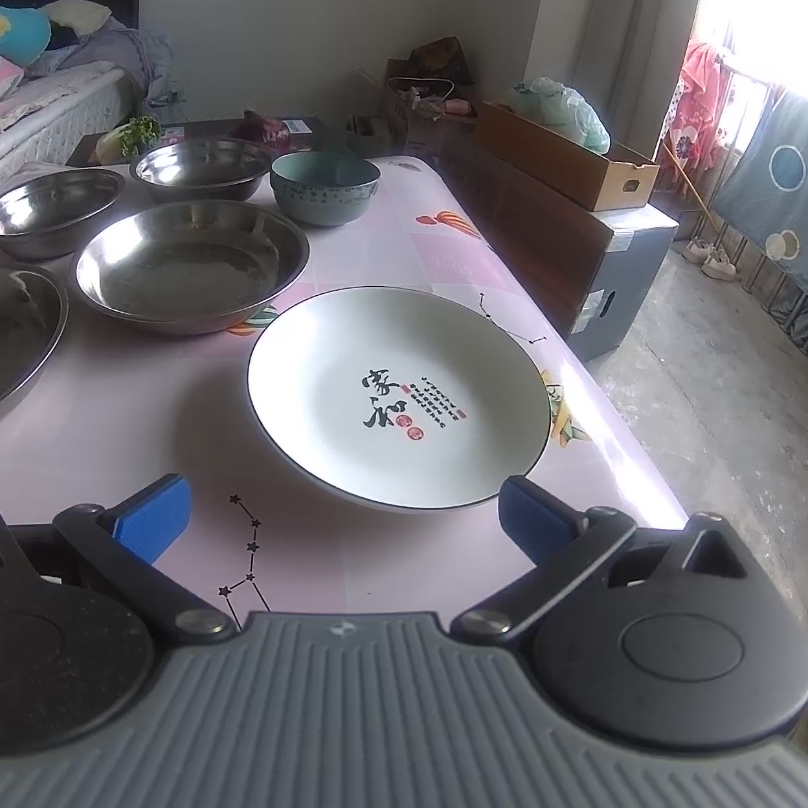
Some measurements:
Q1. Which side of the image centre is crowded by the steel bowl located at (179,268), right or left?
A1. Left.

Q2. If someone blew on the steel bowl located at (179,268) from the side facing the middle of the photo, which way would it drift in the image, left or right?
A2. Left.

